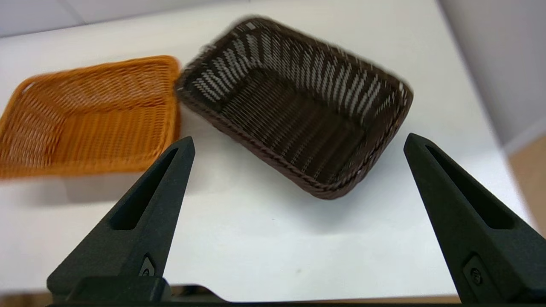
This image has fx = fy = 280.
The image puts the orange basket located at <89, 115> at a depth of 0.529 meters.
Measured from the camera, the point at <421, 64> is 0.476 meters away.
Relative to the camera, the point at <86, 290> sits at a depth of 0.060 meters.
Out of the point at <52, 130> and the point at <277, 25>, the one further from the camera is the point at <52, 130>.
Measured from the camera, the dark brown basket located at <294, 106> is 0.466 meters away.
